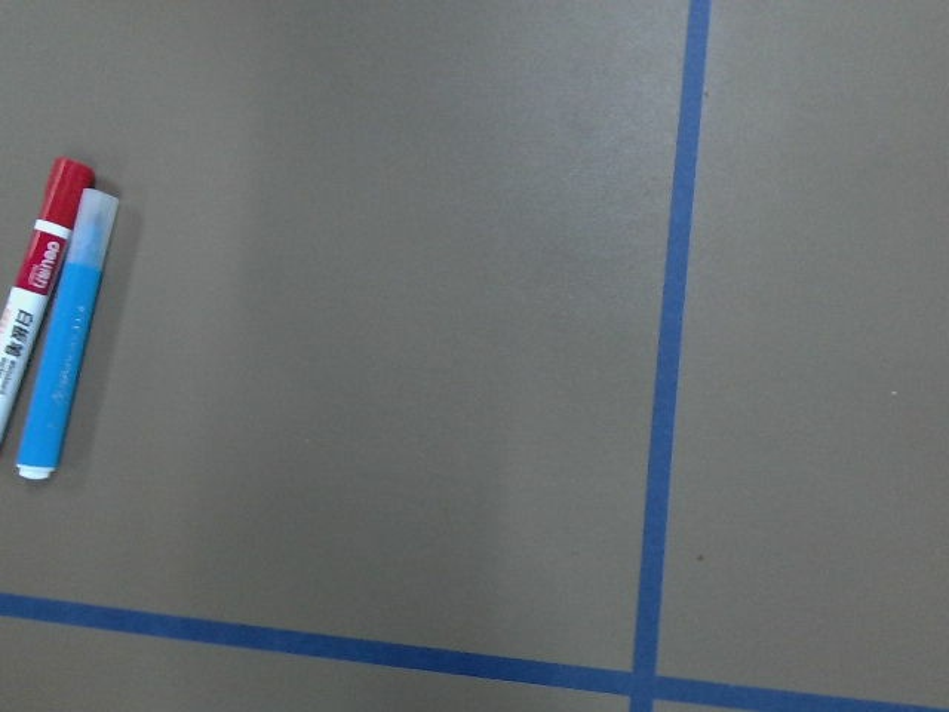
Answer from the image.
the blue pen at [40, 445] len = 13.3cm.
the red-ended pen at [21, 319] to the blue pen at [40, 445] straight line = 5.8cm.
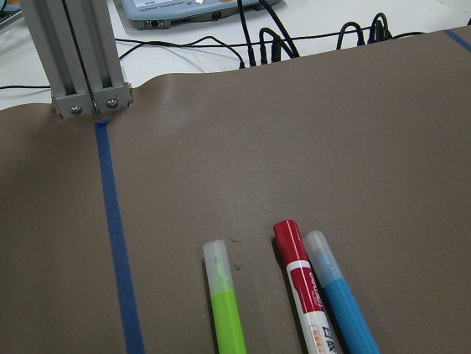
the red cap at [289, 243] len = 2.9cm.
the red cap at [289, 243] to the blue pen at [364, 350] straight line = 7.3cm.
